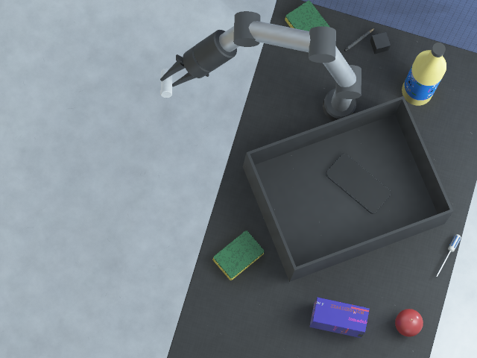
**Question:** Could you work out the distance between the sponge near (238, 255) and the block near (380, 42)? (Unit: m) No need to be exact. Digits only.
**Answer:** 0.6

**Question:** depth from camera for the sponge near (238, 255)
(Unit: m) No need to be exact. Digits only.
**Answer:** 4.3

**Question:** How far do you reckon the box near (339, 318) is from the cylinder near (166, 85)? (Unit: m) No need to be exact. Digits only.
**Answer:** 0.7

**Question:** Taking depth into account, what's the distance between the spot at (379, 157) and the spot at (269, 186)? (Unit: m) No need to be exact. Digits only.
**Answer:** 0.3

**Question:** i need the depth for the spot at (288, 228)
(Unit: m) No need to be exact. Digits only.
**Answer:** 4.4

